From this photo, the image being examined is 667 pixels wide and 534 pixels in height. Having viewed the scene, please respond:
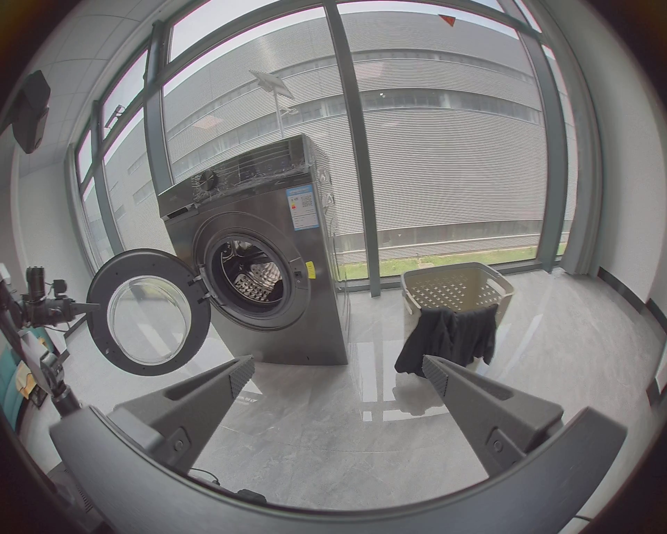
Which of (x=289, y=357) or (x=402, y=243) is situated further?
(x=402, y=243)

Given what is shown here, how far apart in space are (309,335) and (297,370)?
23.9 cm

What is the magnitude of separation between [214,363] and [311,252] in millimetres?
861

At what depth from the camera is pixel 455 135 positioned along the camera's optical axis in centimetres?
78.8

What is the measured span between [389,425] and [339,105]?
1490 mm

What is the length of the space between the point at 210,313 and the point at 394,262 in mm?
1081

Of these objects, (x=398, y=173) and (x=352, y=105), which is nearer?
(x=352, y=105)

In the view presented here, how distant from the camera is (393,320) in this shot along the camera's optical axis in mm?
925

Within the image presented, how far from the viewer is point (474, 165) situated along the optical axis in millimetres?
843

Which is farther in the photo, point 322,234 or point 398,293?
point 398,293

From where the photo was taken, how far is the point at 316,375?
701 mm

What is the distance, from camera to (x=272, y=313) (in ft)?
2.05

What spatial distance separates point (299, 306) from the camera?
0.59 meters

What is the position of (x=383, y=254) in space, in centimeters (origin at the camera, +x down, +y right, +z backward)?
(-8.2, 33.0, -117.3)

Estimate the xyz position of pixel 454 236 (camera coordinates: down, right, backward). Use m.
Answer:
(-0.203, 0.816, -1.076)

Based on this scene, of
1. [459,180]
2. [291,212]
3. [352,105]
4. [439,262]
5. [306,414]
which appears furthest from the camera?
[439,262]

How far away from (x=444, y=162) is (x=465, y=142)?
20.1 cm

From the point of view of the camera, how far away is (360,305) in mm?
1090

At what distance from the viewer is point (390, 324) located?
2.952ft

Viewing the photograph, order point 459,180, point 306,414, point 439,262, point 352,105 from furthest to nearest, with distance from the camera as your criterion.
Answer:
point 439,262, point 459,180, point 352,105, point 306,414

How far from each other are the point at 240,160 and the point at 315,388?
0.83 m

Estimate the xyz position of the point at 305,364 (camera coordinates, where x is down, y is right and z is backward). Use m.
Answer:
(0.434, -0.127, -0.741)

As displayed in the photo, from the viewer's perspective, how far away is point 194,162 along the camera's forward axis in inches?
39.83
